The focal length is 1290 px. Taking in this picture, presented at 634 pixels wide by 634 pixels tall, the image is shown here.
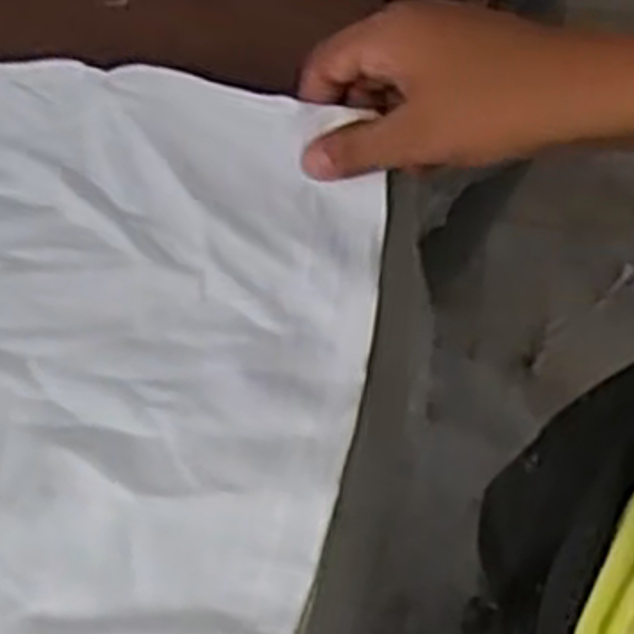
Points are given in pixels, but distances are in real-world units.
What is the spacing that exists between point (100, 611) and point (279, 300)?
13.1cm

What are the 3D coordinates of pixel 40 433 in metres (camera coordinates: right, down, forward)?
(-0.101, 0.042, 0.472)

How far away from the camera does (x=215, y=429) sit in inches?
18.56

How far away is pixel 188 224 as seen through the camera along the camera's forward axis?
1.639ft

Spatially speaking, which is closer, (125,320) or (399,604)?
(125,320)

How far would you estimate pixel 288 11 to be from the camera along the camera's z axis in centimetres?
56.1

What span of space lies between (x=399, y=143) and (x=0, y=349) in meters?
0.167

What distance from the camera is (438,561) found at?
96.1 centimetres

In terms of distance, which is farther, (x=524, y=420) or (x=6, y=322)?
(x=524, y=420)

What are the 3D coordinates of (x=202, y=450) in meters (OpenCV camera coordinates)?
(-0.041, 0.048, 0.469)

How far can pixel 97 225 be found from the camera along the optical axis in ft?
1.655

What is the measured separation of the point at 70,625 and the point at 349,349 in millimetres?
141

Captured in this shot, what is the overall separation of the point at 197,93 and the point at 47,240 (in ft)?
0.266

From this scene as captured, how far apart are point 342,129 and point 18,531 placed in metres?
0.189

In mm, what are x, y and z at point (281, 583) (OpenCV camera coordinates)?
(-12, 92, 449)

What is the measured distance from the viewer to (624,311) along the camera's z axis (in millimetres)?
1389

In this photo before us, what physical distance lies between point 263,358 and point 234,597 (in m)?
0.089

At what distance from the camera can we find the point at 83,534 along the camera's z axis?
457 millimetres

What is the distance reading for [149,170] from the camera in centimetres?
50.7

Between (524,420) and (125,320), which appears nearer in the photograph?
(125,320)

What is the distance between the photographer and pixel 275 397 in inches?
18.72
